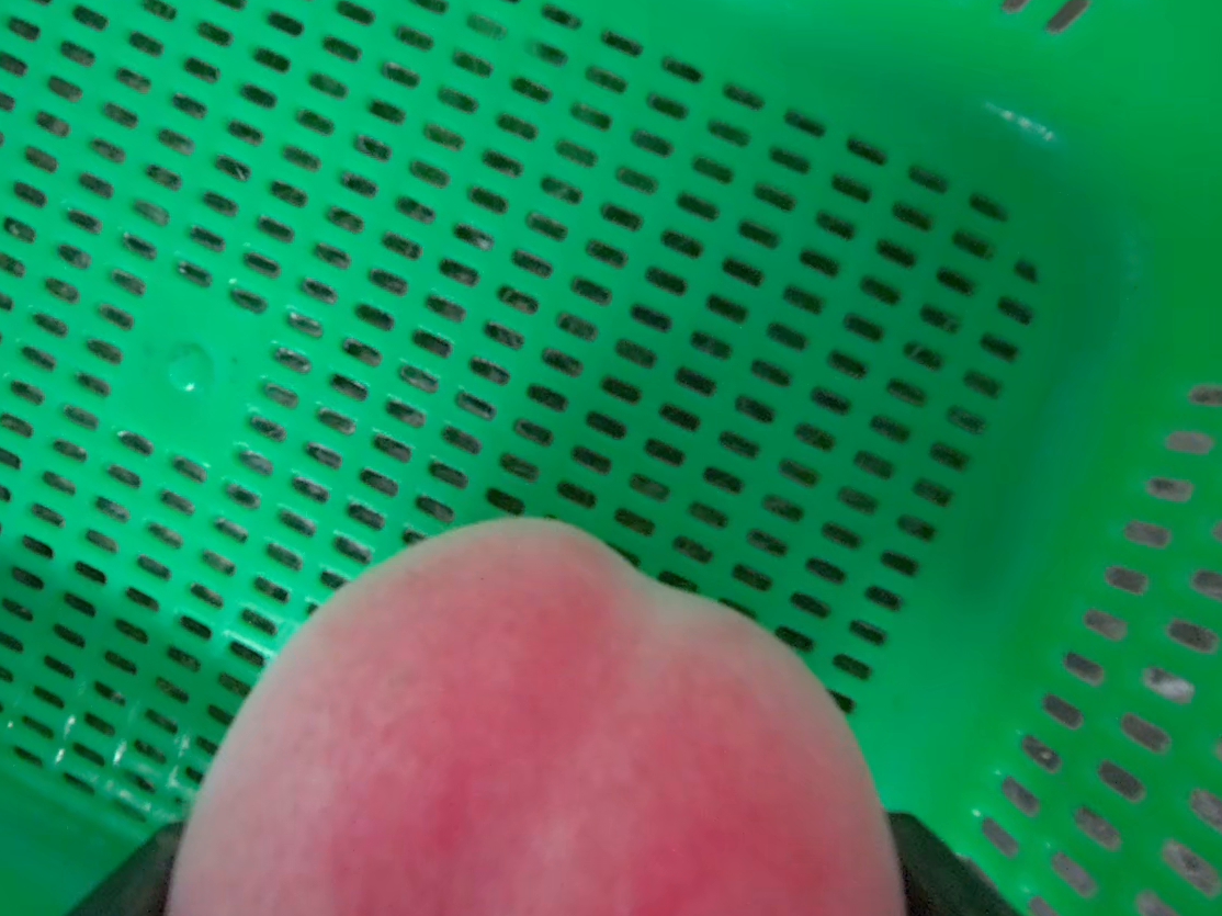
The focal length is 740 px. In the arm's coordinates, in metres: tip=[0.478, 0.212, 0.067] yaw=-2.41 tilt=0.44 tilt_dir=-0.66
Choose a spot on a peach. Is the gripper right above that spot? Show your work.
Peach: at (538, 867)
Going straight down, the gripper lands at: (561, 713)
Error right in the picture ≈ 0.002 m
Error up in the picture ≈ 0.017 m (measured parallel to the ground, though from here the point appears below the landing spot)
Picture right, in the arm's axes = (cos(yaw), sin(yaw)) = (cos(-2.41), sin(-2.41)) = (-0.744, -0.668)
Picture up, in the arm's axes = (-sin(yaw), cos(yaw)) = (0.668, -0.744)
Move = error right · picture right + error up · picture up = 0.002 · (-0.744, -0.668) + 0.017 · (0.668, -0.744) = (0.010, -0.014) m
Goal = tip + move = (0.478, 0.212) + (0.010, -0.014) = (0.488, 0.198) m
Length of the move = √(0.010² + (-0.014)²) = 0.017 m
Lined up (within 0.02 m)? 0.017 < 0.02, so yes
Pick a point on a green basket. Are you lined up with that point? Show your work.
Green basket: at (926, 200)
Going straight down, the gripper lands at: (561, 713)
Error right in the picture ≈ 0.063 m
Error up in the picture ≈ 0.088 m
Picture right, in the arm's axes = (cos(yaw), sin(yaw)) = (cos(-2.41), sin(-2.41)) = (-0.744, -0.668)
Picture up, in the arm's axes = (-sin(yaw), cos(yaw)) = (0.668, -0.744)
Move = error right · picture right + error up · picture up = 0.063 · (-0.744, -0.668) + 0.088 · (0.668, -0.744) = (0.012, -0.108) m
Goal = tip + move = (0.478, 0.212) + (0.012, -0.108) = (0.490, 0.104) m
Length of the move = √(0.012² + (-0.108)²) = 0.109 m
Lined up (within 0.02 m)? 0.109 ≥ 0.02, so no
